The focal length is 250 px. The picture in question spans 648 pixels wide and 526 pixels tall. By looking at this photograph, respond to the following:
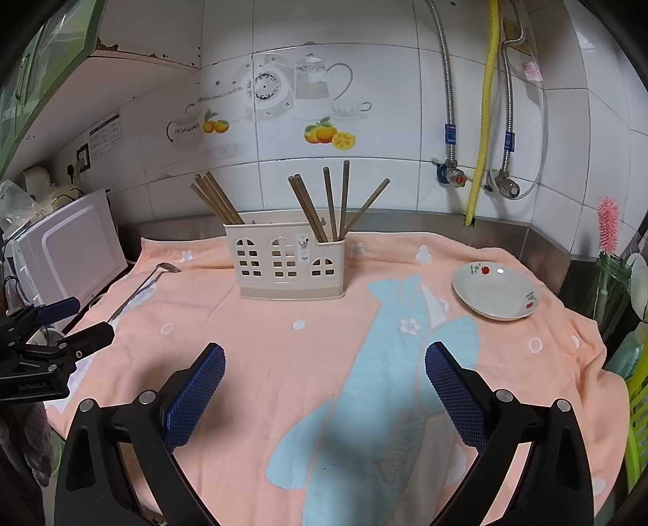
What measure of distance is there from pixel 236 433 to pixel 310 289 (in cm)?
26.4

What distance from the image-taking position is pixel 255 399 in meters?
0.268

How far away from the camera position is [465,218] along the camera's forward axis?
18.46 inches

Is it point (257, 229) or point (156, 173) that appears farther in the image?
point (156, 173)

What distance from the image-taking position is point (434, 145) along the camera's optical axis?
41.6 cm

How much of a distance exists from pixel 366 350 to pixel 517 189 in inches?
16.53

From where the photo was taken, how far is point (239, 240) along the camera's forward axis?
38.4 cm

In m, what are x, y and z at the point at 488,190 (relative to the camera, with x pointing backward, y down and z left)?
(-0.437, -0.186, -0.361)

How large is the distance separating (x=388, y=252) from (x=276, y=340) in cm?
29.5

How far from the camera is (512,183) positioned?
14.00 inches

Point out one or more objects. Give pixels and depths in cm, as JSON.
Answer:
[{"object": "small white dish", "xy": [494, 295], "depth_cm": 40.1}, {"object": "cream utensil holder", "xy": [290, 263], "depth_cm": 40.0}, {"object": "metal spoon", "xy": [142, 283], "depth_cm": 46.1}]

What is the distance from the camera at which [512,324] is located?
12.94 inches

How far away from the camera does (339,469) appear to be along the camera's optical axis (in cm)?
19.3

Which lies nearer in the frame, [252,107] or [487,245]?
[252,107]

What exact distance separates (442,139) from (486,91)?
147 mm

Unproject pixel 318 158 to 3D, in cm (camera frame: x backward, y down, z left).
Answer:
(-46.1, -23.5, 1.1)

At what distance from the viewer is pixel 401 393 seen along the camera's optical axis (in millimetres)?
268

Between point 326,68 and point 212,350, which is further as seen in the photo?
point 326,68
